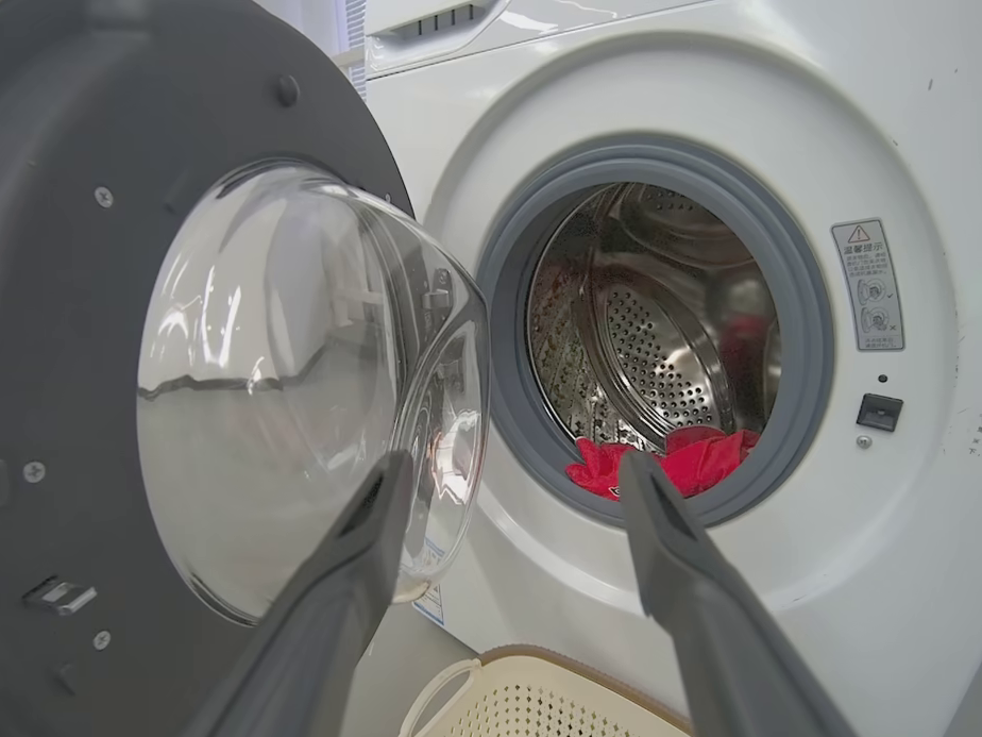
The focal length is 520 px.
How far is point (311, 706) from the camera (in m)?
0.063
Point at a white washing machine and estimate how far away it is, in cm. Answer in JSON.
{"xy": [935, 161], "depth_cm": 26.6}
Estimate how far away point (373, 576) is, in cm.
8.4
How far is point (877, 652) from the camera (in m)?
0.358
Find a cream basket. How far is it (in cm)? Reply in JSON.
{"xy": [554, 719], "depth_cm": 57.9}
